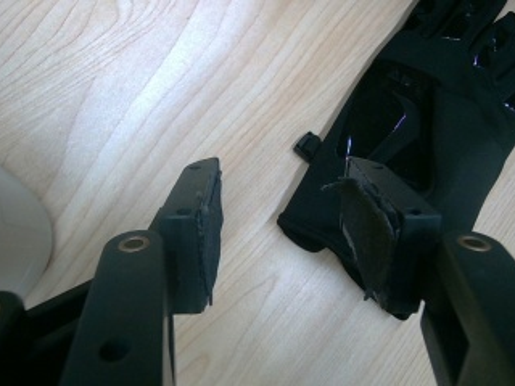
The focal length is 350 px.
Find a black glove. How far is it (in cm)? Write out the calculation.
Location: (443, 103)
Edges: (357, 85), (485, 195)
Size in pixels = √((485 − 357)² + (195 − 85)²) = 169 px
Physical size ≈ 9.1 cm
Depth = focal length × physical size ÷ size in pixels = 350 × 9.1 ÷ 169 = 18.8 cm
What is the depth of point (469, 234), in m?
0.077
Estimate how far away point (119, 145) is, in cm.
17.2
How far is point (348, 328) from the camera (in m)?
0.176
